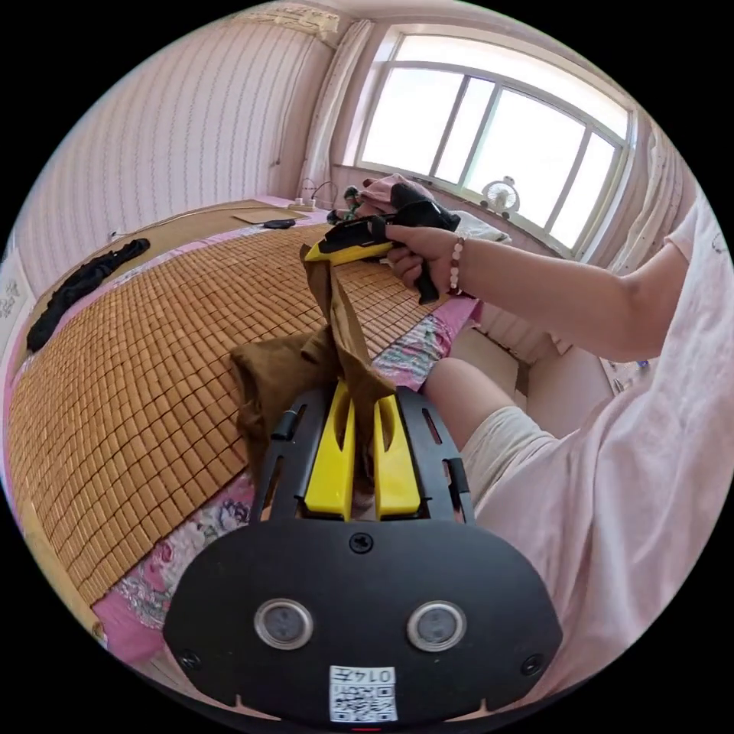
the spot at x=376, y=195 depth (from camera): 627 millimeters
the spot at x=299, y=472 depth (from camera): 69 millimeters
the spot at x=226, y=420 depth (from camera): 294 millimeters
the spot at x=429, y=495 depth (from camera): 62 millimeters
